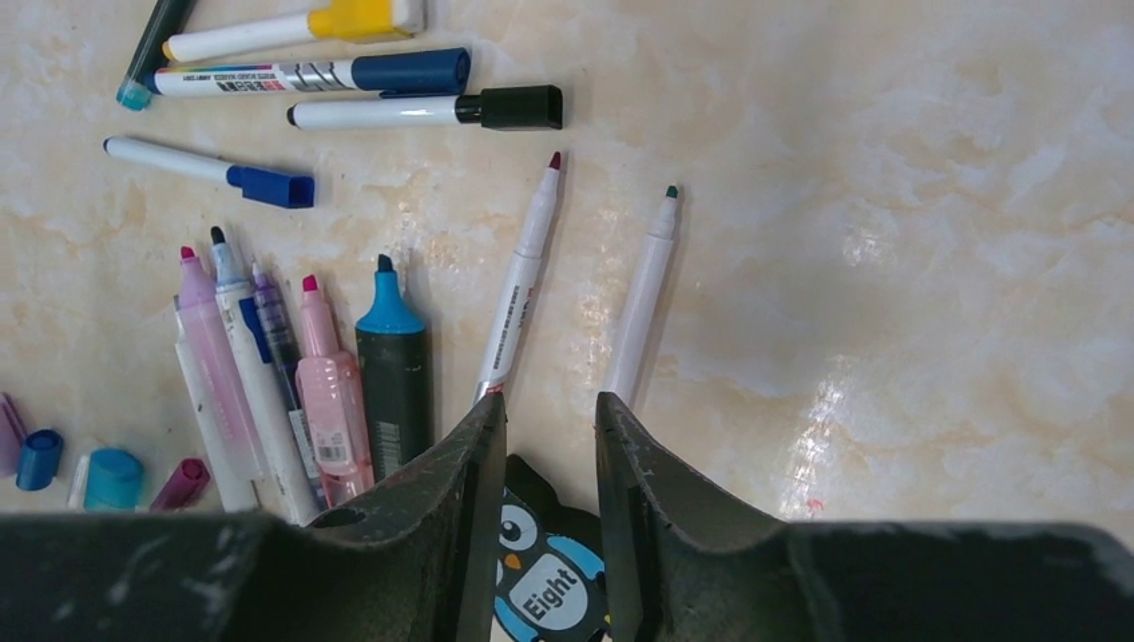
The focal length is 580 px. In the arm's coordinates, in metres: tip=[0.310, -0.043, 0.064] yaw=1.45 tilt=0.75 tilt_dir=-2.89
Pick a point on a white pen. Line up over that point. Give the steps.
White pen: pixel (518, 294)
Going straight down, the gripper lands at: (604, 359)
Error right in the image ≈ -0.027 m
Error up in the image ≈ 0.023 m
Image right, in the arm's axes = (cos(yaw), sin(yaw)) = (cos(1.45), sin(1.45)) = (0.121, 0.993)
Image up, in the arm's axes = (-sin(yaw), cos(yaw)) = (-0.993, 0.121)
Move = error right × image right + error up × image up = -0.027 × (0.121, 0.993) + 0.023 × (-0.993, 0.121) = (-0.026, -0.024) m
Target = tip + move = (0.310, -0.043) + (-0.026, -0.024) = (0.284, -0.067) m
Length of the move = √((-0.026)² + (-0.024)²) = 0.035 m
Lined up before moving (within 0.02 m)? 0.035 ≥ 0.02, so no
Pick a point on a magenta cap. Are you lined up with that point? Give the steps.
Magenta cap: pixel (186, 484)
Going straight down, the gripper lands at: (604, 359)
Error right in the image ≈ -0.201 m
Error up in the image ≈ -0.076 m
Image right, in the arm's axes = (cos(yaw), sin(yaw)) = (cos(1.45), sin(1.45)) = (0.121, 0.993)
Image up, in the arm's axes = (-sin(yaw), cos(yaw)) = (-0.993, 0.121)
Move = error right × image right + error up × image up = -0.201 × (0.121, 0.993) + (-0.076) × (-0.993, 0.121) = (0.051, -0.209) m
Target = tip + move = (0.310, -0.043) + (0.051, -0.209) = (0.361, -0.252) m
Length of the move = √(0.051² + (-0.209)²) = 0.215 m
Lined up (within 0.02 m)? 0.215 ≥ 0.02, so no
